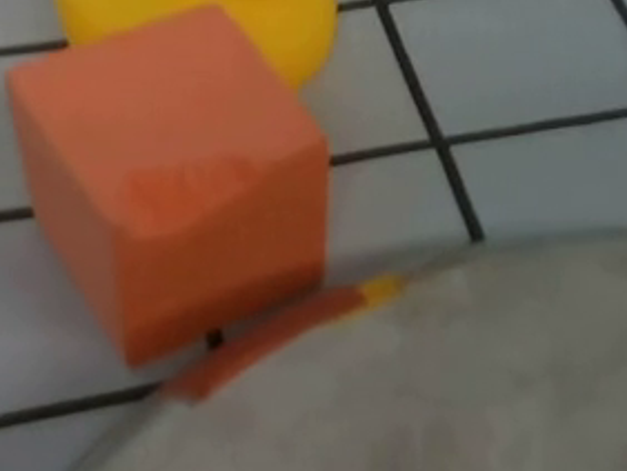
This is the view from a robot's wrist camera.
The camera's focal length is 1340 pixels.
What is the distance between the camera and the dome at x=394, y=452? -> 22 centimetres or so.
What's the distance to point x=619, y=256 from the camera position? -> The depth is 26 centimetres.
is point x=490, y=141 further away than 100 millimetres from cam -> yes
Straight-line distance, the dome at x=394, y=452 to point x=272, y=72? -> My estimate is 7 centimetres.
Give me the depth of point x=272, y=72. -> Point x=272, y=72 sits about 24 centimetres away.
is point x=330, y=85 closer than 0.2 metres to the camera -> no
